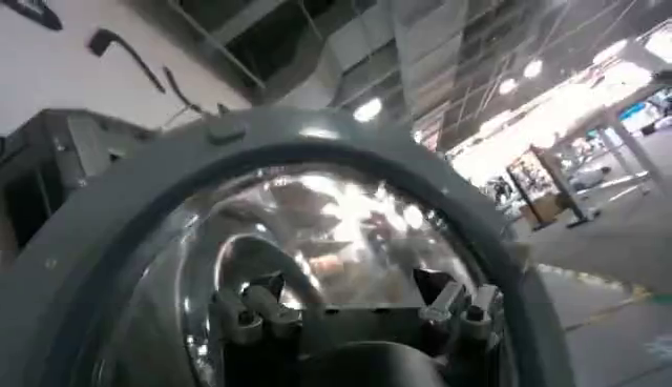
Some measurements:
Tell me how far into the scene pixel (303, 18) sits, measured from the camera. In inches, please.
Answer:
198.6 inches.
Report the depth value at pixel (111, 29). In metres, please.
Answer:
2.337 metres.
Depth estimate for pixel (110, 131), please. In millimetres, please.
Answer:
553 millimetres.
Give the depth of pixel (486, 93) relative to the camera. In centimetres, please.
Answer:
858.2 centimetres.
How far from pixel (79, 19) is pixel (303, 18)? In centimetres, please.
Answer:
353.3 centimetres.
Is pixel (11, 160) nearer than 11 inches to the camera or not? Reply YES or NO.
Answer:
NO.
